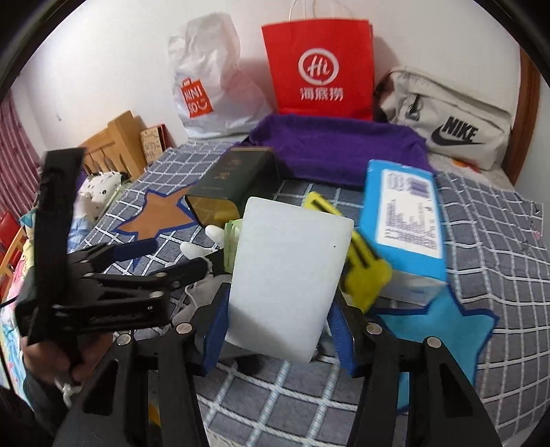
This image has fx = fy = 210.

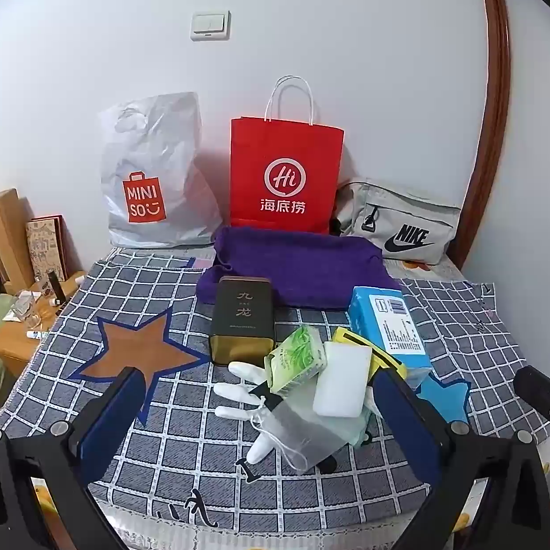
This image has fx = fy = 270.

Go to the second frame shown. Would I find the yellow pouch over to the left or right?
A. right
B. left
A
